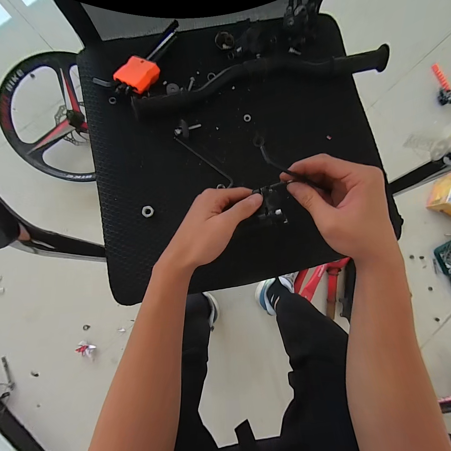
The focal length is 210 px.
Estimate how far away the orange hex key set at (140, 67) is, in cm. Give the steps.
Opposite edges: (117, 87), (178, 27)
Real size ≈ 13.8 cm
Apparent size = sqrt((178 - 117)^2 + (87 - 27)^2) = 86 px
Distance = focal length * real size / apparent size = 210 * 13.8 / 86 = 33.7 cm
